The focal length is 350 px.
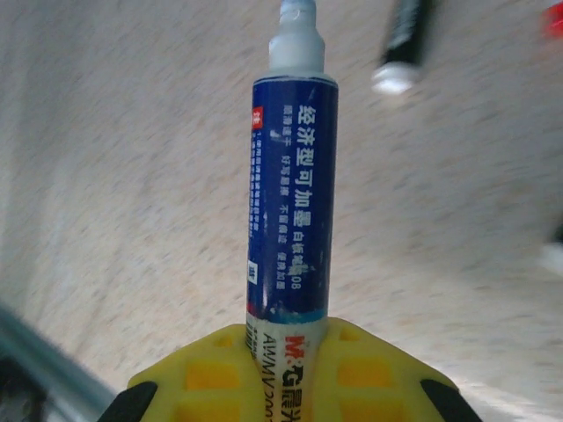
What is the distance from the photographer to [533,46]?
12.7 cm

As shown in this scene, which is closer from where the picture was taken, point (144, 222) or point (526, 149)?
point (526, 149)

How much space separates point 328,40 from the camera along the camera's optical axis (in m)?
0.169

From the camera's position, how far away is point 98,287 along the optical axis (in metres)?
0.277

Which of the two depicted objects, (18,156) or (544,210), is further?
(18,156)

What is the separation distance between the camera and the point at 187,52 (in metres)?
0.220

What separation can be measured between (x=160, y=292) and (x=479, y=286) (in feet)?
0.635

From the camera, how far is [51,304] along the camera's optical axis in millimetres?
318

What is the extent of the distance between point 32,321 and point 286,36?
1.283 feet

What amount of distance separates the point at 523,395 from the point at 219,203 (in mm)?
169

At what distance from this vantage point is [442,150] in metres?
0.144

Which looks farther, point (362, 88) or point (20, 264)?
point (20, 264)

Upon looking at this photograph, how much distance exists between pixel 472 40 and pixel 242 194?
0.430ft

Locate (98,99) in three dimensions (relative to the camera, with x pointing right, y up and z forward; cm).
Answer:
(-14.8, 9.2, 27.4)

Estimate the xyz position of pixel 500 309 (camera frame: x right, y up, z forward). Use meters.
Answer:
(0.085, -0.037, 0.133)

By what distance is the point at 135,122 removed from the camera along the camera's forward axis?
0.249 metres

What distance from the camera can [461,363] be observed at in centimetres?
14.1

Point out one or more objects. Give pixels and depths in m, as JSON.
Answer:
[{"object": "blue pen", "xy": [290, 192], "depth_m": 0.070}]
